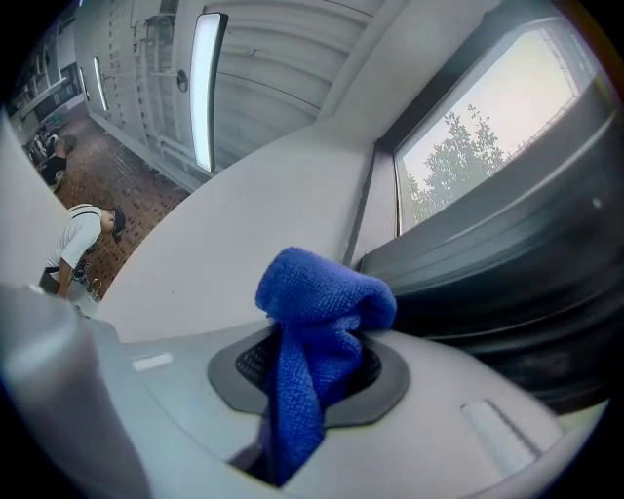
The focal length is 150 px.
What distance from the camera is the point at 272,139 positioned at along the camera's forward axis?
44.28 inches

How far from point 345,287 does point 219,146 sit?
2.04 metres

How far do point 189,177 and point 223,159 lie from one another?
58.4cm

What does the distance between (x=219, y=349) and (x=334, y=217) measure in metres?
0.28

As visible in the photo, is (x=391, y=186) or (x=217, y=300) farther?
(x=391, y=186)

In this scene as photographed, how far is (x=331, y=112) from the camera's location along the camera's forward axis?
64.9cm

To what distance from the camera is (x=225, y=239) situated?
7.45 inches

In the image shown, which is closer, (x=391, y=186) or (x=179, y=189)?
(x=391, y=186)

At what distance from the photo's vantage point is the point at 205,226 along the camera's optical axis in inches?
7.18

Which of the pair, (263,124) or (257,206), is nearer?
(257,206)

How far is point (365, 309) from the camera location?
8.4 cm

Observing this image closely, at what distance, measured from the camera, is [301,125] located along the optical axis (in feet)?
3.12

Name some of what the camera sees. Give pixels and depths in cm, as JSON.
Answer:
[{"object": "cloth", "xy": [321, 291], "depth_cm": 7.2}]

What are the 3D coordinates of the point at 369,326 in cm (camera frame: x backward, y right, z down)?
(-8.4, 3.7, 5.2)

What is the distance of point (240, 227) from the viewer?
0.672 ft

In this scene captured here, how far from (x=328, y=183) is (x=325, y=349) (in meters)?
0.34

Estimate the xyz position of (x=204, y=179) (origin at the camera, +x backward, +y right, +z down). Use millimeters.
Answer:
(-1546, -1381, -862)

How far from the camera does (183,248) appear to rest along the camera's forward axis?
160 millimetres
